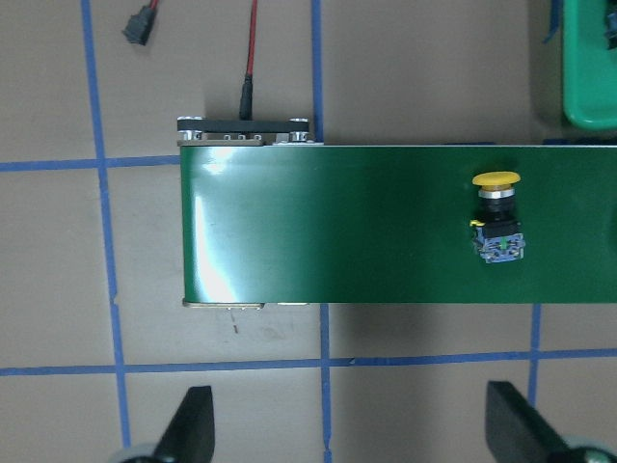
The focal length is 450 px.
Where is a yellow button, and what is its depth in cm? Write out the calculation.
Pixel: (492, 178)
Edges: (473, 178), (520, 178)
Apparent size = 520 - 473 = 47 px
Physical size ≈ 4.1 cm
Distance = focal length × physical size / apparent size = 450 × 4.1 / 47 = 39.3 cm
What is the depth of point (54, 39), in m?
0.472
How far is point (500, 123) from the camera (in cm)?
47.8
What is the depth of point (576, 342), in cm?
51.2
